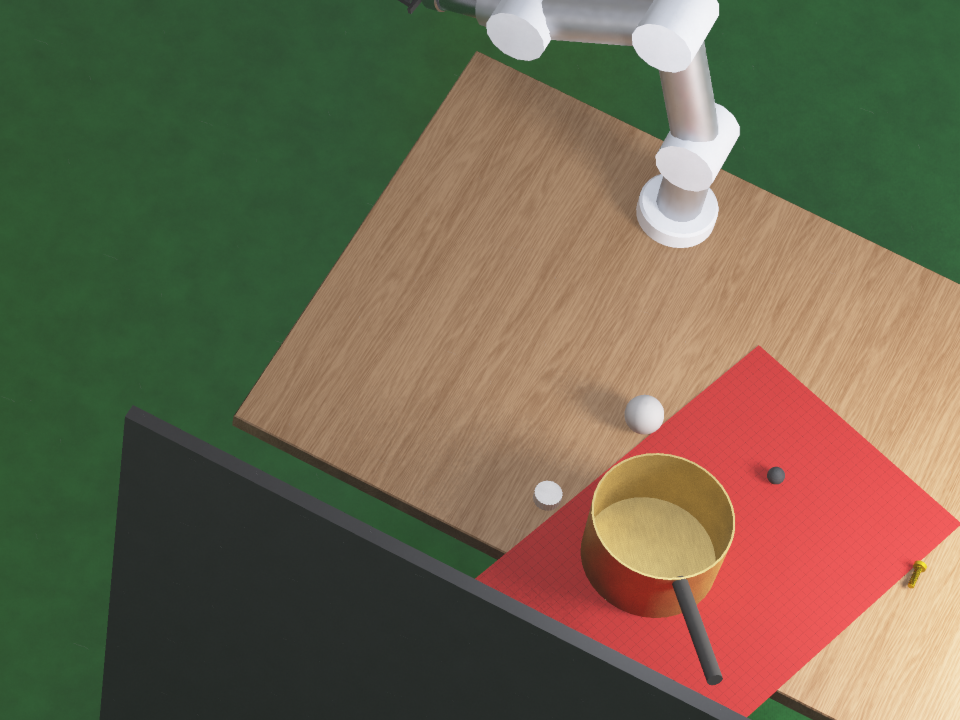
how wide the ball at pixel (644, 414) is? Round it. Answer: 6 centimeters.
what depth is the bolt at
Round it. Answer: 468 centimeters.
